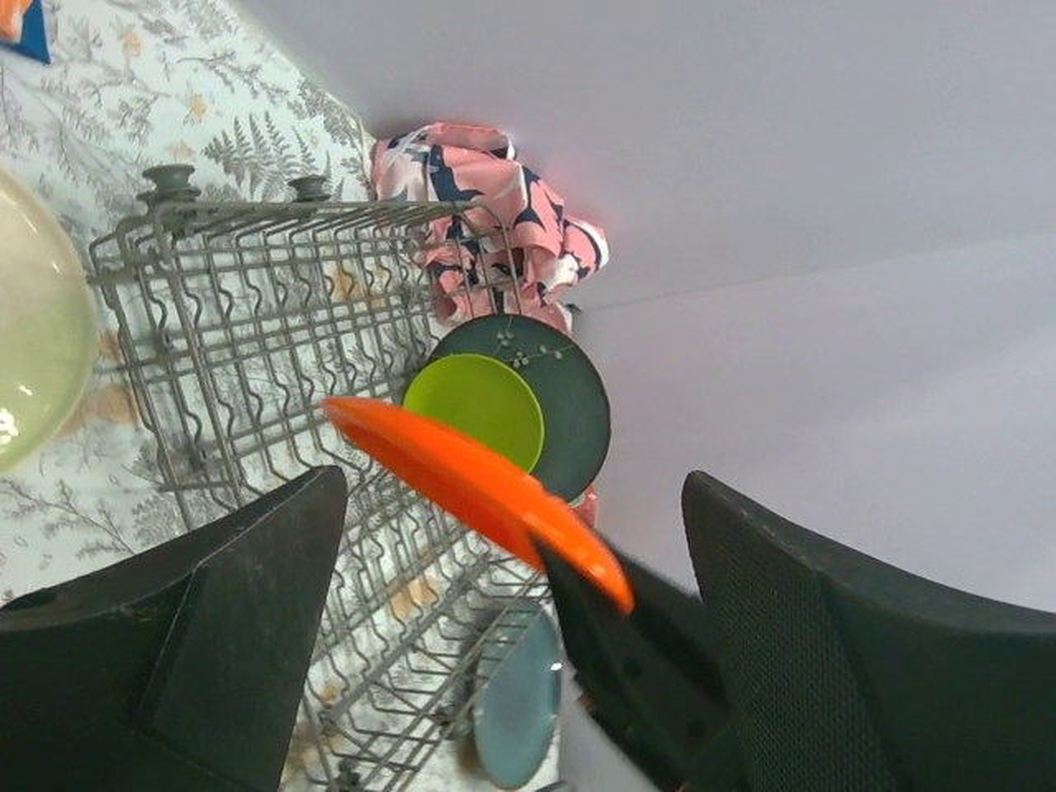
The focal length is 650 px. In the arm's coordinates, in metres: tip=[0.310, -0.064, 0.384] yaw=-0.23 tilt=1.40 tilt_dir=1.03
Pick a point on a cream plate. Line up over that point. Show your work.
Cream plate: at (45, 297)
Spot straight below the gripper: left of the picture
Error right in the picture ≈ 0.032 m
Error up in the picture ≈ 0.153 m
Picture right, in the arm's axes = (cos(yaw), sin(yaw)) = (cos(-0.23), sin(-0.23)) = (0.974, -0.228)
Picture up, in the arm's axes = (-sin(yaw), cos(yaw)) = (0.228, 0.974)
Move = error right × picture right + error up × picture up = 0.032 × (0.974, -0.228) + 0.153 × (0.228, 0.974) = (0.066, 0.142) m
New position = tip + move = (0.310, -0.064) + (0.066, 0.142) = (0.376, 0.078) m
Length of the move = √(0.066² + 0.142²) = 0.157 m
Lined up to begin with (within 0.02 m)? 0.157 ≥ 0.02, so no
